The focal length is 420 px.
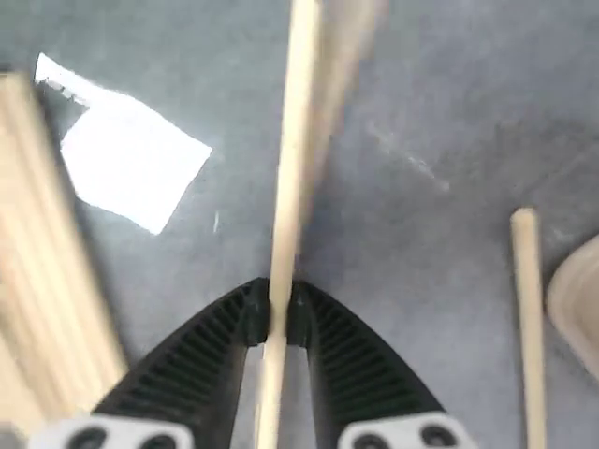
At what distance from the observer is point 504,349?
13.7 cm

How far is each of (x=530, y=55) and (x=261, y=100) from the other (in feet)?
0.218

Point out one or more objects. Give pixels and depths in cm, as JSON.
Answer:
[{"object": "pale wooden chopstick", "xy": [298, 140], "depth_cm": 10.8}]

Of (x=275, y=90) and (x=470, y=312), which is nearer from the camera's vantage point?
(x=275, y=90)

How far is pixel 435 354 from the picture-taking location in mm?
138

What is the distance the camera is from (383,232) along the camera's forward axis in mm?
121

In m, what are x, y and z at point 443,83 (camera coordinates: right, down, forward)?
(0.033, -0.035, 0.105)

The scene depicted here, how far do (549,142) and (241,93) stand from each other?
8.1 centimetres

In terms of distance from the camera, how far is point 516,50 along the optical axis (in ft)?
0.335

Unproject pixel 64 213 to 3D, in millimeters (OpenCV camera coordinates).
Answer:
(-66, -3, 114)

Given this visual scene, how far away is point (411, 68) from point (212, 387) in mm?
86

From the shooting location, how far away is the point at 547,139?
0.110 meters

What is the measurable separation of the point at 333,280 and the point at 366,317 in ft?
0.056

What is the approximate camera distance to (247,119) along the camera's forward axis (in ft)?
0.357

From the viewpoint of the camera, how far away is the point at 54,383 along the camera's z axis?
0.446 feet

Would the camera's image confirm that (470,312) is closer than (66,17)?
No

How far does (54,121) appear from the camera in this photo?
109mm
